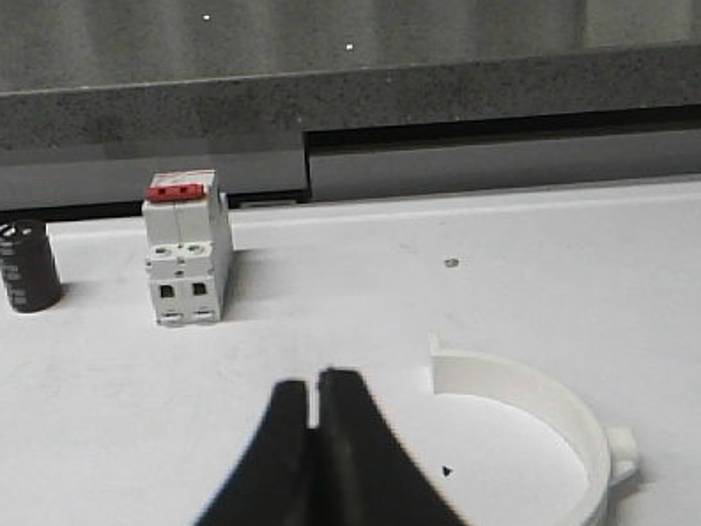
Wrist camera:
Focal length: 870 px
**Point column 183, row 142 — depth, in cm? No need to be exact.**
The camera is 57 centimeters from point column 183, row 142.

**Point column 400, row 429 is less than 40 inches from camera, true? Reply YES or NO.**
YES.

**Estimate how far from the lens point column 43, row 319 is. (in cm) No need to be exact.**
The camera is 49 centimeters from point column 43, row 319.

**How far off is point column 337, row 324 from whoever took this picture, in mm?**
Maybe 466 millimeters.

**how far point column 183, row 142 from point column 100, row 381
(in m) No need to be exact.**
Somewhere around 0.19 meters.

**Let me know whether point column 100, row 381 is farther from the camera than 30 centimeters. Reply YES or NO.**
YES.

